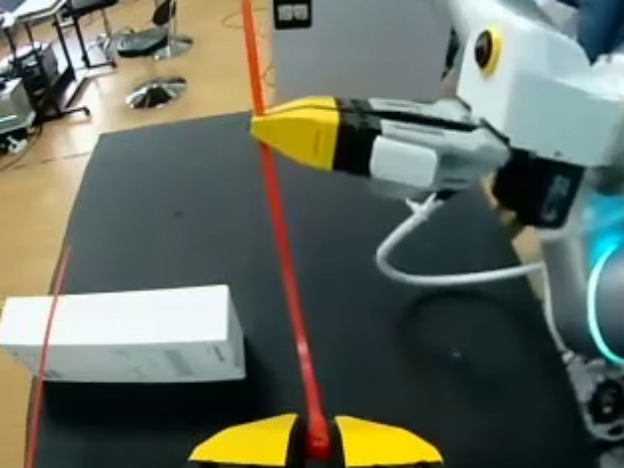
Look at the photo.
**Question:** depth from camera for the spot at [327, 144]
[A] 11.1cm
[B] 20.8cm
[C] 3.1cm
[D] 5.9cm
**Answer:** B

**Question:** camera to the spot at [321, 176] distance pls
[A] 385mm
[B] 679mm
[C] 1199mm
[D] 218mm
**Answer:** B

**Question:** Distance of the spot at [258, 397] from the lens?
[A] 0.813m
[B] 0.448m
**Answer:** B

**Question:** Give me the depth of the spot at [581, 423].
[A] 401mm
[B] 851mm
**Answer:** A

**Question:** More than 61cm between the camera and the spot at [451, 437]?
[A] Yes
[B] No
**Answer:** B

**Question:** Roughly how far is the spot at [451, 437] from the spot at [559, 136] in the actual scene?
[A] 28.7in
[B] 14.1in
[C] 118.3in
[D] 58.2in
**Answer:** B

